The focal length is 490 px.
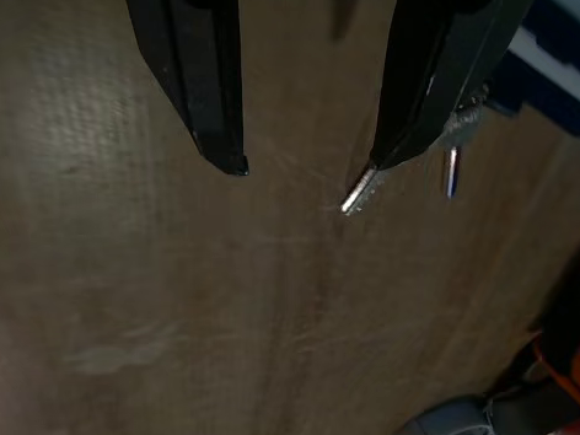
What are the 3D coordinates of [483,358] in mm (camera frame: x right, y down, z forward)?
(126, 92, 322)

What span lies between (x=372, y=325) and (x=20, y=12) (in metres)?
0.196

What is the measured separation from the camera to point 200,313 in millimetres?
186

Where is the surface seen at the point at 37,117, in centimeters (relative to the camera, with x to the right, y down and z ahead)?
(-6.1, -2.4, 11.4)

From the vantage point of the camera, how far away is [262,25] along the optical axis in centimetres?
12.2

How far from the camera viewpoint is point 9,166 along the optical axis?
0.391 ft

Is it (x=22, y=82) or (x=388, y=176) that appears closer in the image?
(x=22, y=82)

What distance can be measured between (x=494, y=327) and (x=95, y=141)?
26.0 cm

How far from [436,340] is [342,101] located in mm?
182

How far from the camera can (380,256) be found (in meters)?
0.206

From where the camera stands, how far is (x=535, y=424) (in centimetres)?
34.5

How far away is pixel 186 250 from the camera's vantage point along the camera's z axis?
0.530 ft

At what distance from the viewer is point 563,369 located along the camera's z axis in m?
0.292

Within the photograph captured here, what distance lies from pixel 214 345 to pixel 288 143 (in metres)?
0.098

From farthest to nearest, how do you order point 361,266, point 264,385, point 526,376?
point 526,376 > point 264,385 > point 361,266

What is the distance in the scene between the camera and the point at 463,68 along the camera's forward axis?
7.3 cm

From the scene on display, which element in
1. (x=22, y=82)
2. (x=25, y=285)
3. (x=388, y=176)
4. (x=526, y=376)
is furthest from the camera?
(x=526, y=376)

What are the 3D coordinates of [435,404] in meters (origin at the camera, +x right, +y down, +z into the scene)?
(0.102, 0.132, 0.345)

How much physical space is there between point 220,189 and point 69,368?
0.092 m

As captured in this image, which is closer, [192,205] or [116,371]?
[192,205]

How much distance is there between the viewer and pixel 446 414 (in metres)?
0.350

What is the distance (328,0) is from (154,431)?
7.95 inches
